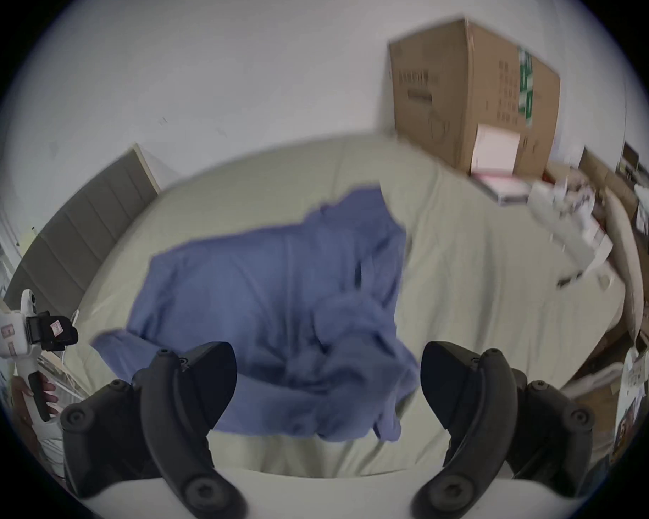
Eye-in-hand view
Any idea how far the surface at column 407, row 168 is from the surface at column 489, row 235 (centimeters)?
=> It's about 33.7 centimeters.
For the surface at column 407, row 168 and the surface at column 249, row 171, which is farther from the camera?
=> The surface at column 249, row 171, by depth.
How far back from the lens is the surface at column 423, row 109 (centimeters)?
=> The depth is 57.1 centimeters.
What is the Euclidean distance between the surface at column 365, row 150 and the surface at column 249, row 171 (centimeters)?
=> Around 47.8 centimeters, point to point.
Does the surface at column 396, row 222 fall at a range of less than 18 centimeters from the camera?
=> No
